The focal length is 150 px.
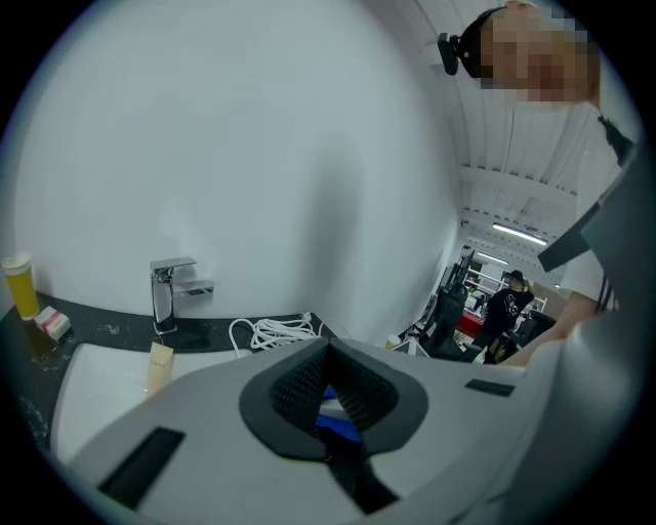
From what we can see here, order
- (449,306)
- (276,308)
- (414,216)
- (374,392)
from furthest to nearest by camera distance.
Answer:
(449,306)
(414,216)
(276,308)
(374,392)

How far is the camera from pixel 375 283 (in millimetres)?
1261

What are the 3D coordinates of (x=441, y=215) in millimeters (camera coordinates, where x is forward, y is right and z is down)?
(2094, 1770, -744)

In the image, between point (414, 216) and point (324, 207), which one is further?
point (414, 216)

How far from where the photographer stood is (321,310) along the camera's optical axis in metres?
0.921

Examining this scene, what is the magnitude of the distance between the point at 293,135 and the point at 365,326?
1571 mm

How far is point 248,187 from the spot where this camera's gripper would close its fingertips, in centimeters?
54.0

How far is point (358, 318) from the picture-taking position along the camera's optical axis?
1284 mm

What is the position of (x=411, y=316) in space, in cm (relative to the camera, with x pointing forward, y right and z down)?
(315.2, 184.4, 121.3)

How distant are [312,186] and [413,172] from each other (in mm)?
1039

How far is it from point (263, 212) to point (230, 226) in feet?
0.419

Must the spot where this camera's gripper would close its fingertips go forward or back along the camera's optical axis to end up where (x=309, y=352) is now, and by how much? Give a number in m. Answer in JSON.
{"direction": "back", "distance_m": 0.024}

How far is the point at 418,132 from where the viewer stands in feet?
3.228

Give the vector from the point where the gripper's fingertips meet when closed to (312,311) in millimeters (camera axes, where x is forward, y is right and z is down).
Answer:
(762, -110, 229)

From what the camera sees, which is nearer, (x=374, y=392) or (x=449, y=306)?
(x=374, y=392)

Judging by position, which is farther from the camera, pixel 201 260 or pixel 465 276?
pixel 465 276

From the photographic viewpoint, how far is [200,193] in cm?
36.4

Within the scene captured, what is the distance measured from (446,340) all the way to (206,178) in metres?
2.942

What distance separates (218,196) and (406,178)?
4.087 feet

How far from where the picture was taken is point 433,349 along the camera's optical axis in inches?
75.56

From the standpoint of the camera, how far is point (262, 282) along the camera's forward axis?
0.616 m

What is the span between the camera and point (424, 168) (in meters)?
1.236

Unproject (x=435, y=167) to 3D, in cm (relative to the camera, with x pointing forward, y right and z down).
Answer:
(140.3, 120.3, -108.7)

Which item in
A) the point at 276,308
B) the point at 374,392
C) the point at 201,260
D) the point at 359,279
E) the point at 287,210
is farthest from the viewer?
the point at 359,279

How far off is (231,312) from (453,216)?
4.266 metres

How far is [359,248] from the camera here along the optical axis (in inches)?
37.60

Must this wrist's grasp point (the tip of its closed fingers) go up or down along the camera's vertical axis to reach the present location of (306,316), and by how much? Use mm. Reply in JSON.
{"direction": "down", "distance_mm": 214}
